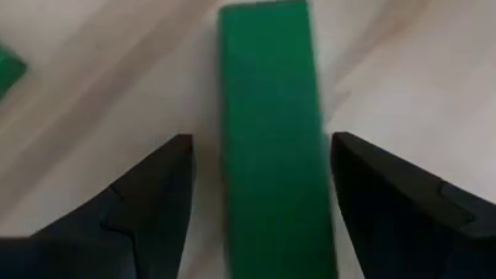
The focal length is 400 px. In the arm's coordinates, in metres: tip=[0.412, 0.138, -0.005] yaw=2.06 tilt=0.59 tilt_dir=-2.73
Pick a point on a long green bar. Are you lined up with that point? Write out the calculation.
Long green bar: at (281, 241)
Where the gripper would land: (256, 149)
Offset right in the image ≈ 0.003 m
Offset up in the image ≈ -0.021 m
Image right, in the arm's axes = (cos(yaw), sin(yaw)) = (cos(2.06), sin(2.06)) = (-0.470, 0.883)
Image up, in the arm's axes = (-sin(yaw), cos(yaw)) = (-0.883, -0.470)
Move = offset right × image right + offset up × image up = 0.003 × (-0.470, 0.883) + (-0.021) × (-0.883, -0.470) = (0.017, 0.013) m
Goal = tip + move = (0.412, 0.138) + (0.017, 0.013) = (0.429, 0.151) m
Distance to move = √(0.017² + 0.013²) = 0.021 m
Lined up (within 0.02 m)? 0.021 ≥ 0.02, so no
